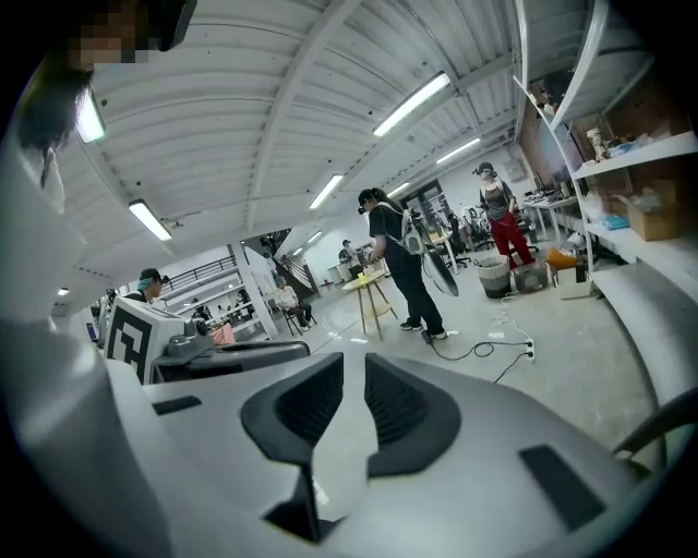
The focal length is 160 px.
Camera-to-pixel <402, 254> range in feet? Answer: Around 4.3 ft.
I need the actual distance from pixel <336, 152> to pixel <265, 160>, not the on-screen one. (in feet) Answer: I'd say 4.3 ft.
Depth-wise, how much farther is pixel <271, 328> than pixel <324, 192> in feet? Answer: About 1.6 ft.
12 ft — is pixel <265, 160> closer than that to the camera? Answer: Yes
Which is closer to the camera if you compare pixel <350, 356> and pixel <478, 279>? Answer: Pixel <350, 356>, it seems.
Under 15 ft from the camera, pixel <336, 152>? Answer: Yes
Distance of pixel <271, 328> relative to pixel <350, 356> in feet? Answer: My estimate is 8.7 ft.
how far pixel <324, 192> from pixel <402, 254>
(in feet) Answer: It's about 8.1 ft.
